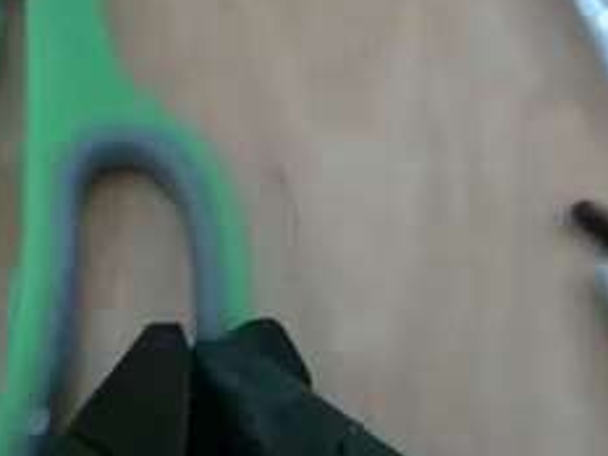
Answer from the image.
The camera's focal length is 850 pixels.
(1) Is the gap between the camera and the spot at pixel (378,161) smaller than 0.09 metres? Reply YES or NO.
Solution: NO.
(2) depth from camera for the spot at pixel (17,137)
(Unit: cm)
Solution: I'd estimate 11.3 centimetres.
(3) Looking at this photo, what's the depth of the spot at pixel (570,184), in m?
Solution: 0.126 metres.
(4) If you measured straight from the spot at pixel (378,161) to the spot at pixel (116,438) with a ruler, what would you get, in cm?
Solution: That's roughly 6.4 centimetres.
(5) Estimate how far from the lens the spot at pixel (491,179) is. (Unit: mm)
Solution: It's 125 millimetres away.
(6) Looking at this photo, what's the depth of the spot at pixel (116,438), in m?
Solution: It's about 0.072 metres away.
